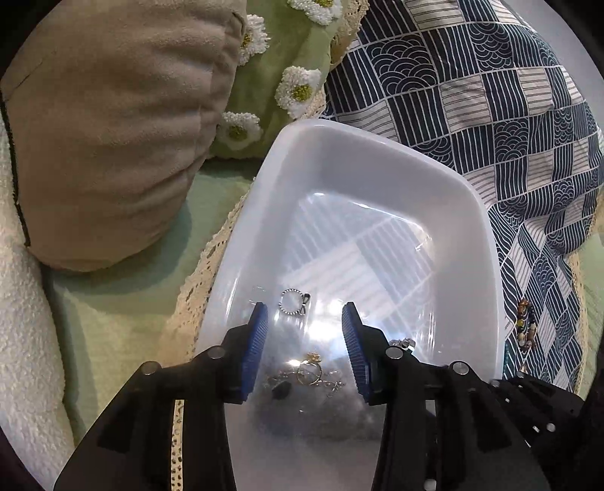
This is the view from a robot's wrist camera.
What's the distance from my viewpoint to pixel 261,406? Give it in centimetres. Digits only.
14.4
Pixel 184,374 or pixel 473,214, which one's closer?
pixel 184,374
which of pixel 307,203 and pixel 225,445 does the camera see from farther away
pixel 307,203
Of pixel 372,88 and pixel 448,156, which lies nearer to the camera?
pixel 372,88
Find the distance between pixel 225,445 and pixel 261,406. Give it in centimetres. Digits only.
12.3
